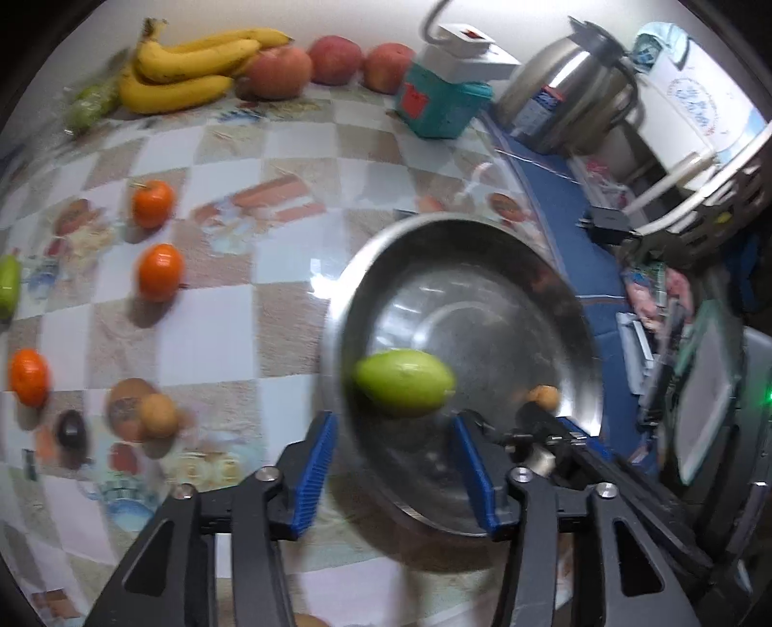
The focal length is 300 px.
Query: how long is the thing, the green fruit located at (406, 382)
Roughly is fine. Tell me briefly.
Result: I'd guess 6 cm.
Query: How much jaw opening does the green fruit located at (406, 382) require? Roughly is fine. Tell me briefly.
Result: Looks like 4 cm.
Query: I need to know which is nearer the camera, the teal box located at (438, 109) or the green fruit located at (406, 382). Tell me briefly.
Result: The nearer one is the green fruit.
